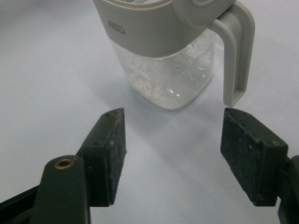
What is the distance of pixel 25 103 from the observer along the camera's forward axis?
0.802ft

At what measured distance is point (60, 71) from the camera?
0.861ft

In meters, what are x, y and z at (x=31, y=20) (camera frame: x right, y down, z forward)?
(-0.183, -0.142, 0.342)

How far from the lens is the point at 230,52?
11.9 centimetres

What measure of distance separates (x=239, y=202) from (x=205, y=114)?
7.5 centimetres

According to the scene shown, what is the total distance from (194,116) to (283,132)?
70mm

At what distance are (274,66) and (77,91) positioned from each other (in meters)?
0.201

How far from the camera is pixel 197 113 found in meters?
0.190

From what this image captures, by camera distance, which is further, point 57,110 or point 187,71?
point 57,110

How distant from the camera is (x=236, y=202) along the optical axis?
5.68 inches

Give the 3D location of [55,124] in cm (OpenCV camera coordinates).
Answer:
(-9.3, 1.3, 21.8)

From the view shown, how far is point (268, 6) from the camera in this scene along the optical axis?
248 mm

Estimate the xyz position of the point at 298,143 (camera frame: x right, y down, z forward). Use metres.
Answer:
(0.111, 0.023, 0.157)

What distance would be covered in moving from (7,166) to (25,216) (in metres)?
0.172

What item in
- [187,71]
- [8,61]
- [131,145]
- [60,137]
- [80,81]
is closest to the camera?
[187,71]

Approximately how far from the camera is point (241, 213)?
0.459ft

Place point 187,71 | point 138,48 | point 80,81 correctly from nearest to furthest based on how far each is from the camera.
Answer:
point 138,48 < point 187,71 < point 80,81

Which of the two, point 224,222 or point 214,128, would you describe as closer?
point 224,222

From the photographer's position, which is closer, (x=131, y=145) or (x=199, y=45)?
(x=199, y=45)

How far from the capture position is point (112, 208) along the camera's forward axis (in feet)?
0.529

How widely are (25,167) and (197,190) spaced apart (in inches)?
6.02

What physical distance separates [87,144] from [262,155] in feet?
0.191

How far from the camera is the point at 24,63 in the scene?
28.6cm
